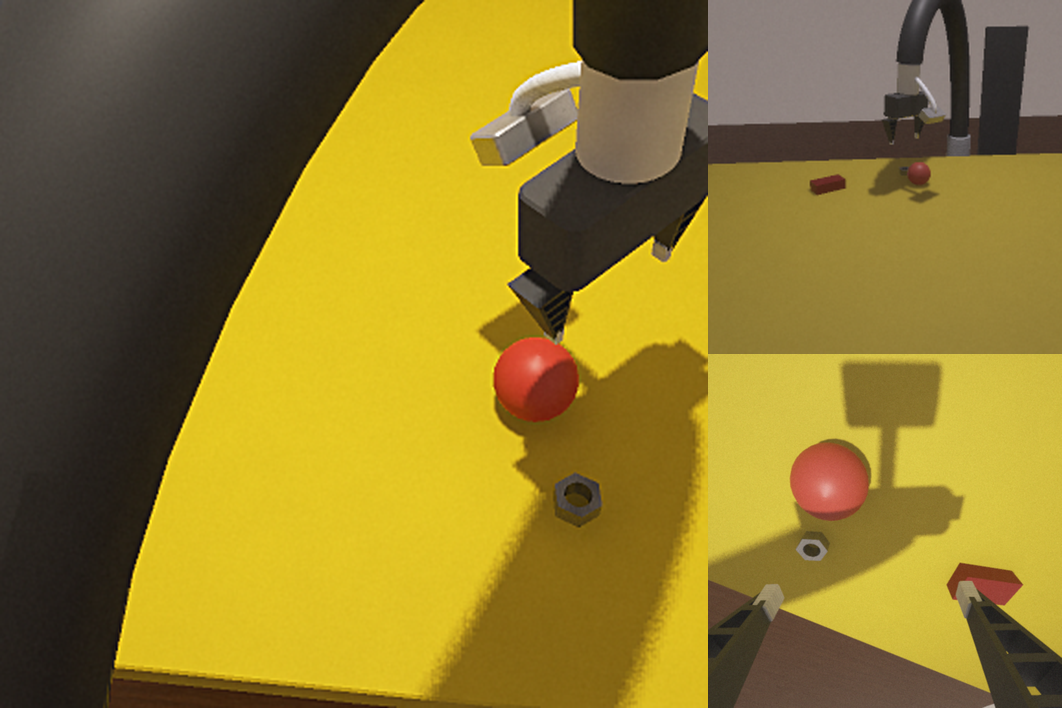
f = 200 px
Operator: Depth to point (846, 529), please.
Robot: 0.245 metres or so.
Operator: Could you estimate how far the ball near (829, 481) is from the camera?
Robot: About 0.145 metres.
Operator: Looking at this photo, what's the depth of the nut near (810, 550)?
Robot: 0.250 metres, roughly.
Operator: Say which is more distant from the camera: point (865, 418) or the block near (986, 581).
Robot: The block near (986, 581) is deeper.
